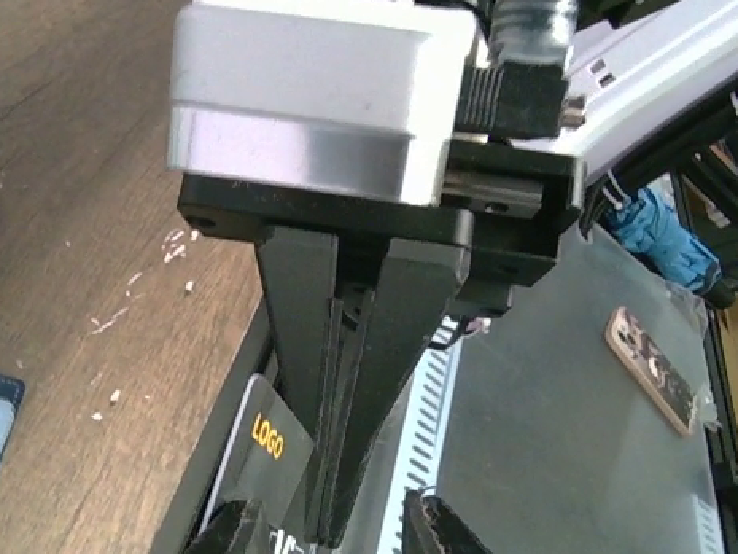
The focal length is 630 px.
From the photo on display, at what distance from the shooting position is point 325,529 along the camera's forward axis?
0.493 feet

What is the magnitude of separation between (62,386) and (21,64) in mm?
225

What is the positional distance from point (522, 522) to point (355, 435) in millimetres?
386

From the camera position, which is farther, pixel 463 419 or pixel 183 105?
pixel 463 419

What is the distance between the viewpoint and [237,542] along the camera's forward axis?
0.244 ft

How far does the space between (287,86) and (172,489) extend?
0.295m

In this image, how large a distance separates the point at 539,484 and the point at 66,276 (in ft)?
1.296

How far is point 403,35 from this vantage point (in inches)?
3.45

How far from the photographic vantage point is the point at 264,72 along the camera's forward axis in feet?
0.286

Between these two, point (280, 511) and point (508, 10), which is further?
point (280, 511)

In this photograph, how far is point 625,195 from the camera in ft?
2.625

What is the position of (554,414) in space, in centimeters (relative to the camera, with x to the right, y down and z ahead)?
(16.9, 12.6, 57.4)

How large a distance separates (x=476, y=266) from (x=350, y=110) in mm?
98

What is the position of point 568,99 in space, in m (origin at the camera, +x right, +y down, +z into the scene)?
(0.031, -0.027, 0.099)

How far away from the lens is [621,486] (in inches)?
23.05

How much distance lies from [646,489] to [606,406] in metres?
0.086

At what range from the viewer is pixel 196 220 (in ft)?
0.518

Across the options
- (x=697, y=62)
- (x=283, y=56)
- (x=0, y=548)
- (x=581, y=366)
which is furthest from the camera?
(x=581, y=366)

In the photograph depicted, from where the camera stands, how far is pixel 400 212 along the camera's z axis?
14.4cm

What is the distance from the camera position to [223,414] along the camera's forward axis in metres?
0.370

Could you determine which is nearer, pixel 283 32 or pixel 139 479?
pixel 283 32

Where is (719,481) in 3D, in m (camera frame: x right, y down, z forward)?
(0.388, 0.227, 0.696)

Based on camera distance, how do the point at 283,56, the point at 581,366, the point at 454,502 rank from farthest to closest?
the point at 581,366 > the point at 454,502 > the point at 283,56
